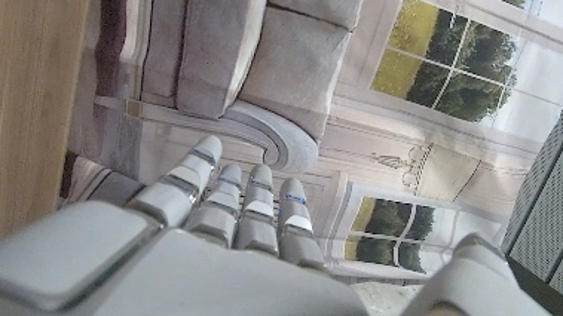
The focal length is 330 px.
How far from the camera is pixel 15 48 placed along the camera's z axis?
0.398 meters

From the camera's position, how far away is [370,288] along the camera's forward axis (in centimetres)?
70.1

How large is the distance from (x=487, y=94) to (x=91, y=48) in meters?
0.701

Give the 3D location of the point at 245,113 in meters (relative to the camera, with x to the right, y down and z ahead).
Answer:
(-0.060, -0.073, 0.609)

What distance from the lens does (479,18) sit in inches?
22.08

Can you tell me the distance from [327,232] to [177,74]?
398 millimetres

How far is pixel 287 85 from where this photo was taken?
613 millimetres

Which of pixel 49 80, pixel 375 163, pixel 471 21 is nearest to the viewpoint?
pixel 49 80

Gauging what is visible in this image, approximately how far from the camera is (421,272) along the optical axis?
0.729m

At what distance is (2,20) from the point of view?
0.364 metres

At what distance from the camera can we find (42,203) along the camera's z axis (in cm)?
56.6

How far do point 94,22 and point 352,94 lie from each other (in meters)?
0.438

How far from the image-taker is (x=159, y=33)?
1.882 feet

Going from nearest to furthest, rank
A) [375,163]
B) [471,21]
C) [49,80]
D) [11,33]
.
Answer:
[11,33], [49,80], [471,21], [375,163]

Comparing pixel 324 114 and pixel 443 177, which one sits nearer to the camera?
pixel 324 114

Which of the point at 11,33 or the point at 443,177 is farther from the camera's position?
the point at 443,177

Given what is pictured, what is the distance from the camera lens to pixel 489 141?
64.0cm

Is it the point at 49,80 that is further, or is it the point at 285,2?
the point at 285,2

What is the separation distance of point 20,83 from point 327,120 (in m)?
0.442

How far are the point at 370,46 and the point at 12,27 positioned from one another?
48.3 cm

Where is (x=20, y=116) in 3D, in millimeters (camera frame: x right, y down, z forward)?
(-310, -45, 441)

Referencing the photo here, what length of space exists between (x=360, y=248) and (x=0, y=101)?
61.7cm

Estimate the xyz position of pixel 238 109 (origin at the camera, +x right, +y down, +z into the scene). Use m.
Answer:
(-0.072, -0.079, 0.605)
